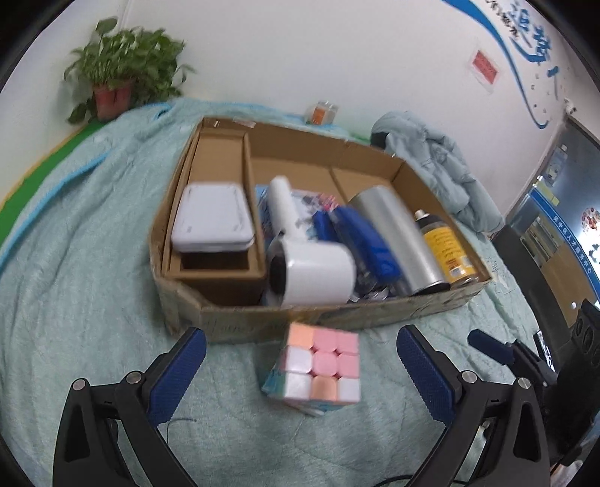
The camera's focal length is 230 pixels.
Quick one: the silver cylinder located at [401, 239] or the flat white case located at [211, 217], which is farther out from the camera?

The silver cylinder.

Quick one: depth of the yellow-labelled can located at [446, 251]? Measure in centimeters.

25.1 centimeters.

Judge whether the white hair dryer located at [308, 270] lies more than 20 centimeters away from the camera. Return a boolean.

False

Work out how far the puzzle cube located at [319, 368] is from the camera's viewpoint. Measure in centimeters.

14.3 centimeters.

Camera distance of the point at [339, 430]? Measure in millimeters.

158 millimeters.

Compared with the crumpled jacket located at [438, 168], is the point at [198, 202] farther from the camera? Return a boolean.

False

